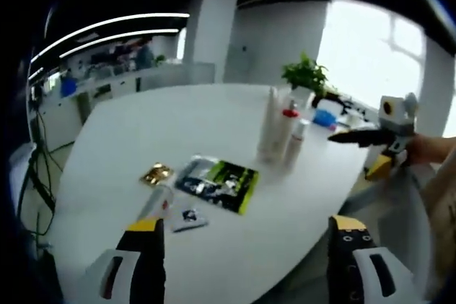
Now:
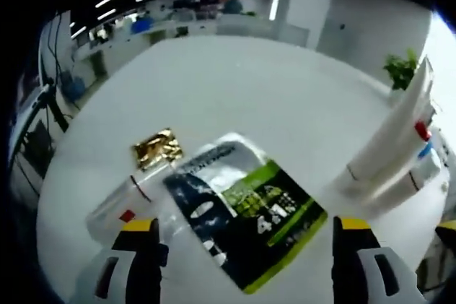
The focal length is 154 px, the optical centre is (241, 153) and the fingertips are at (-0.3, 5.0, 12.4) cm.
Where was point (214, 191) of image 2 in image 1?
[201, 180]
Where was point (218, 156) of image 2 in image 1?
[194, 166]
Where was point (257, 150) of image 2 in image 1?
[211, 158]
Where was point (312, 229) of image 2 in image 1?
[253, 181]
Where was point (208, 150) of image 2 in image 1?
[187, 166]
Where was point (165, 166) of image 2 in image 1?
[170, 178]
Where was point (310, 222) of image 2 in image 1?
[250, 179]
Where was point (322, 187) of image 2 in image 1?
[250, 163]
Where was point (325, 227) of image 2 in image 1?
[260, 179]
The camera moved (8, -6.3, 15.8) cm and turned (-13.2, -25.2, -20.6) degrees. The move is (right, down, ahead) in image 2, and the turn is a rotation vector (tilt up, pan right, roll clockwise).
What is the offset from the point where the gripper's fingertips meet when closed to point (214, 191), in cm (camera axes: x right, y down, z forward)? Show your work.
Match in image 1: (201, 180)
Lens distortion: small
Without the rotation = (201, 180) rotated by (13.2, 25.2, 20.6) degrees = (268, 141)
Parallax in x = 268 − 214 = 54 px
Pixels from centre = 268 − 241 = 27 px
Depth = (focal length × move right − pixels from centre × move ahead) / parallax = (154 × 8 − 27 × 15.8) / 54 = (1232 − 426.6) / 54 = 805.4 / 54 = 14.9 cm
Right of the camera = (x − centre x) × depth / focal length = (214 − 241) × 14.9 / 154 = -2.6 cm
Down from the camera = (y − centre y) × depth / focal length = (191 − 153) × 14.9 / 154 = 3.7 cm
From the fingertips = (right, down, depth) − fingertips = (-2.6, 3.7, 14.9) − (-0.3, 5.0, 12.4) = (-2.3, -1.3, 2.5) cm
Would closing now pinch that exact spot? no
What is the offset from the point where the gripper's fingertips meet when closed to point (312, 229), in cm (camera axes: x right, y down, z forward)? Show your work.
Match in image 1: (253, 181)
Lens distortion: too large to triangulate
Depth by eye ≈ 13.4 cm
Right of the camera ≈ 7.4 cm
Down from the camera ≈ 7.9 cm
From the fingertips = (right, down, depth) − fingertips = (7.4, 7.9, 13.4) − (-0.3, 5.0, 12.4) = (7.7, 2.9, 1.0) cm
Would closing now pinch that exact spot? no
